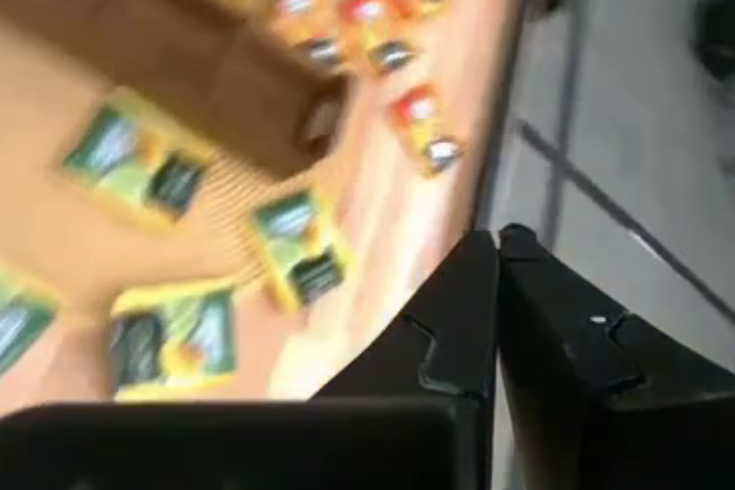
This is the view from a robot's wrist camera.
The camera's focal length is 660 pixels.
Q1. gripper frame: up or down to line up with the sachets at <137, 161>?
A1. down

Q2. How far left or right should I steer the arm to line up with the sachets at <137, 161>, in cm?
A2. left by 20.0 cm

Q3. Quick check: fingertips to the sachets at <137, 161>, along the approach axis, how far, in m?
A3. approximately 0.281 m

